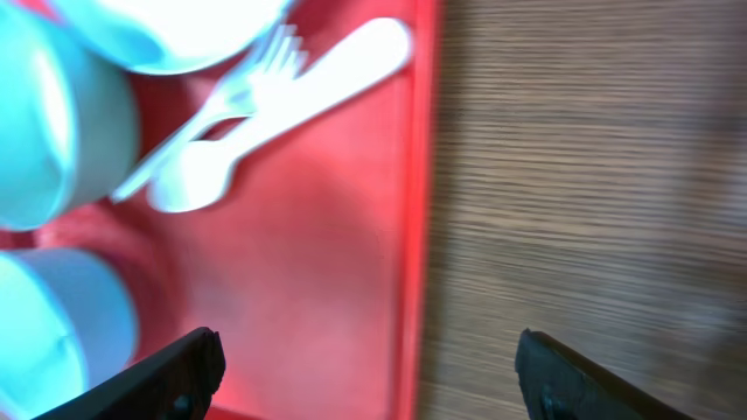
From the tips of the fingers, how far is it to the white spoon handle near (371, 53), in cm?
about 11.9 centimeters
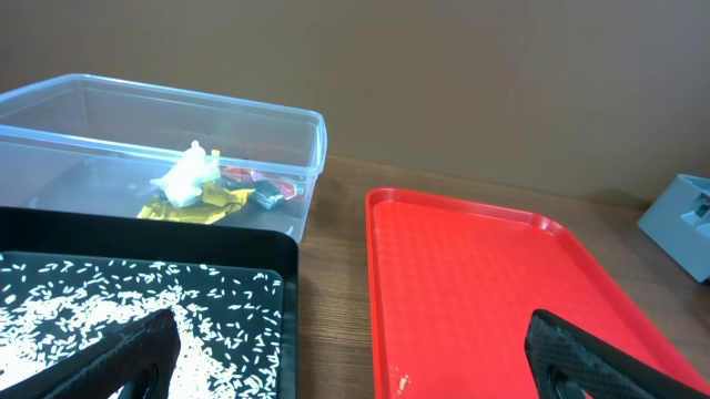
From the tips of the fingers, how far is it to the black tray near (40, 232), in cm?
about 33.5 centimeters
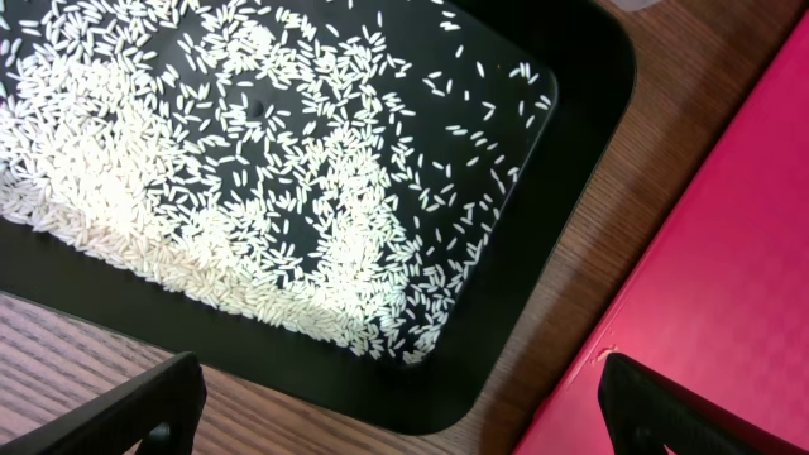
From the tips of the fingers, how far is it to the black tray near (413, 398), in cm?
about 10.2 centimeters
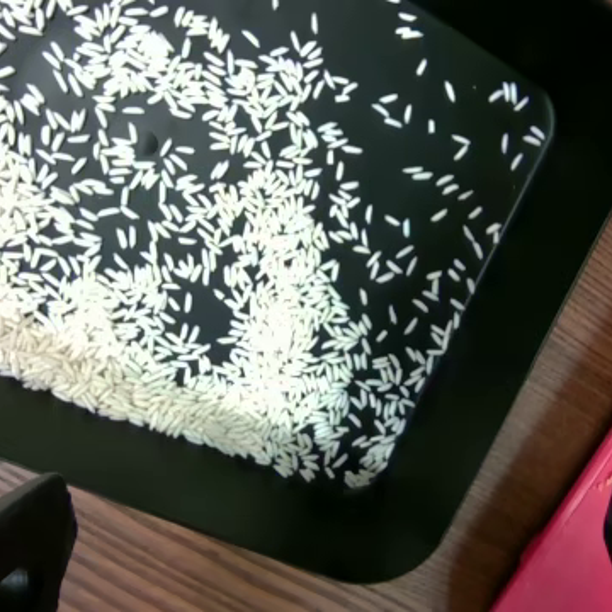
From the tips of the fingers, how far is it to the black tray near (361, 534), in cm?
about 10.2 centimeters
